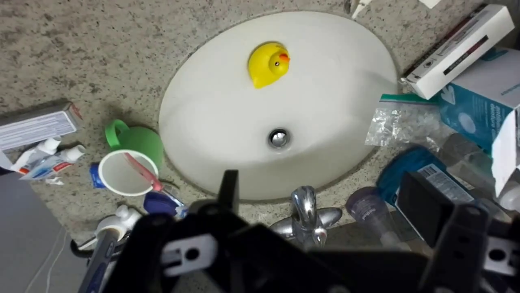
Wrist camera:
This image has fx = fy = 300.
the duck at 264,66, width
Just about 0.067 m.
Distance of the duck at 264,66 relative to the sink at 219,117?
~0.116 m
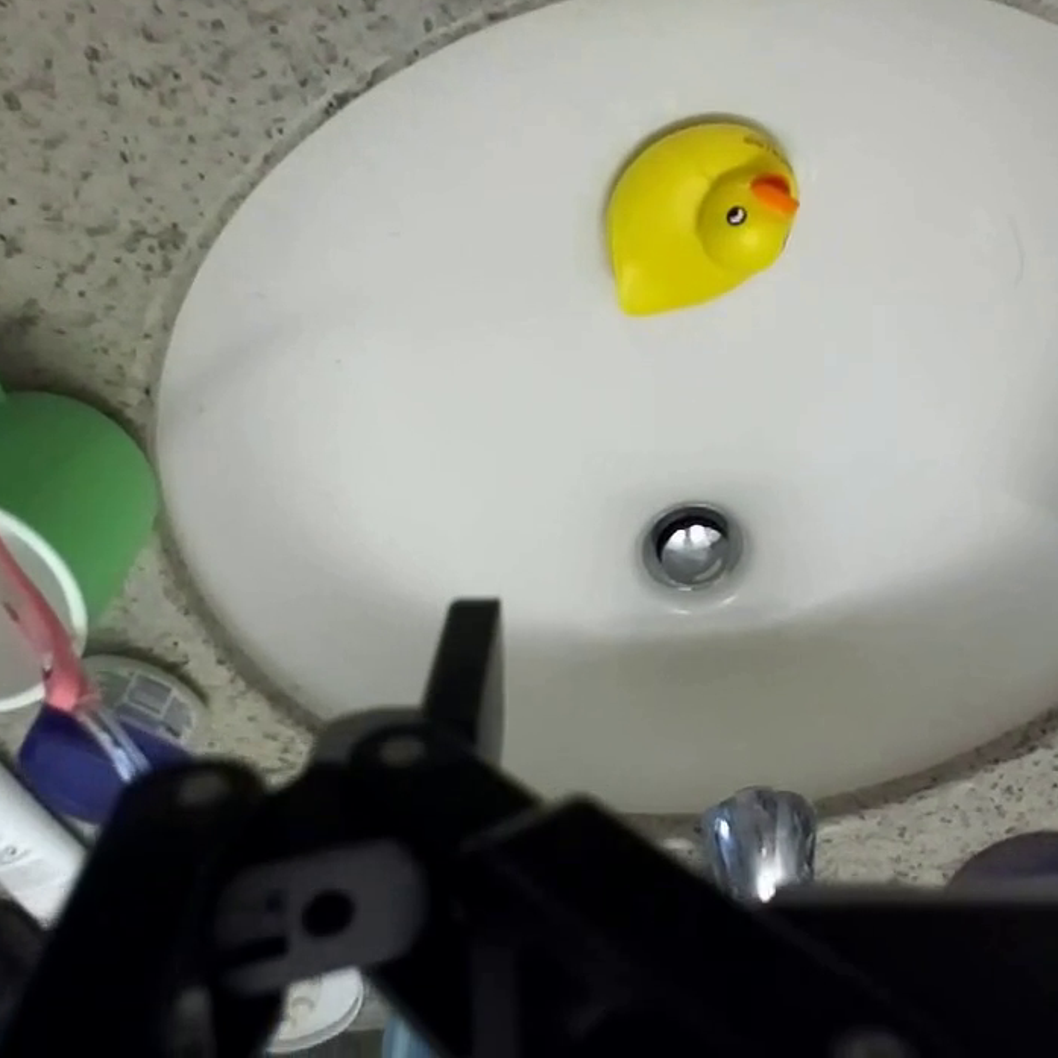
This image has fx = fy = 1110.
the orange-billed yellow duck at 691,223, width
Just about 0.066 m.
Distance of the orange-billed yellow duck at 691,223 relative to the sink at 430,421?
~0.122 m
